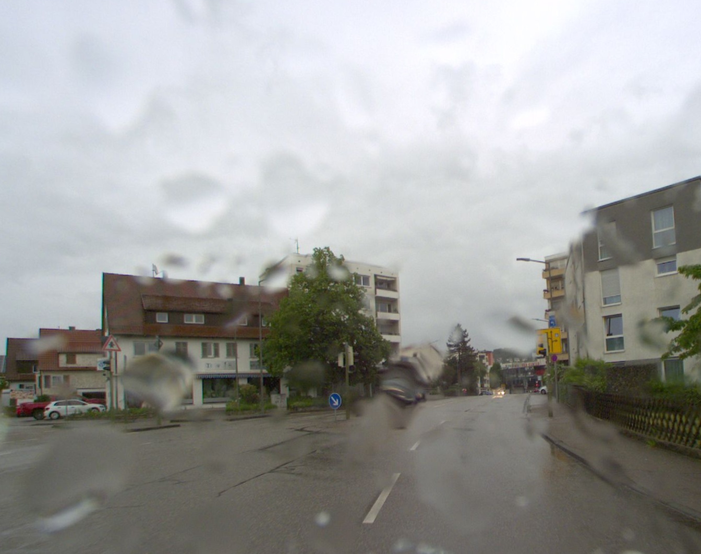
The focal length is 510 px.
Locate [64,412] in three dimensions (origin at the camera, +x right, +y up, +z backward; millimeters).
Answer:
(-21964, -10794, -43196)

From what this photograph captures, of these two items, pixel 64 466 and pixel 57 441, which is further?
pixel 57 441

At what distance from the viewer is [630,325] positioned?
91.3ft

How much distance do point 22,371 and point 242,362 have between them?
46677 mm

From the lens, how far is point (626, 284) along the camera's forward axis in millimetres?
28478

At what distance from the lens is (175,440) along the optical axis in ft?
55.7

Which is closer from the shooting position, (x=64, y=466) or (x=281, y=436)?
(x=64, y=466)

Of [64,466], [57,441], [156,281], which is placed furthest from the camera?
[156,281]

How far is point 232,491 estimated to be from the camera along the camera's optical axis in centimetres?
739

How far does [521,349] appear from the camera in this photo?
2847cm

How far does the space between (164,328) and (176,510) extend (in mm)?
44259

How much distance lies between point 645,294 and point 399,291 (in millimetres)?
39279

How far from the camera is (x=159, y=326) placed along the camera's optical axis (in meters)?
48.5

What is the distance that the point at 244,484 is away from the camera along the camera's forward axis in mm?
7853

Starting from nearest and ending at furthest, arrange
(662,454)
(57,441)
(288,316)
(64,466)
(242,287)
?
(662,454), (64,466), (57,441), (288,316), (242,287)

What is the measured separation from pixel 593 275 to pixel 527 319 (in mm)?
5755

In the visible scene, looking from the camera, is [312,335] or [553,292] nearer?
[312,335]

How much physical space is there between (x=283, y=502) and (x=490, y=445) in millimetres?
6102

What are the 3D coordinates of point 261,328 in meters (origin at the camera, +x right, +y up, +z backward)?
(-8.47, -5.25, -52.52)

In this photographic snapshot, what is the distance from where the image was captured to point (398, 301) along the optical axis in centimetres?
6480

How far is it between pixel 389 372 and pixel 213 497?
49960 mm

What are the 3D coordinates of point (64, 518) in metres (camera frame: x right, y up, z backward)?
(-3.45, -2.94, -6.51)

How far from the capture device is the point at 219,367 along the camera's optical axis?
4946cm
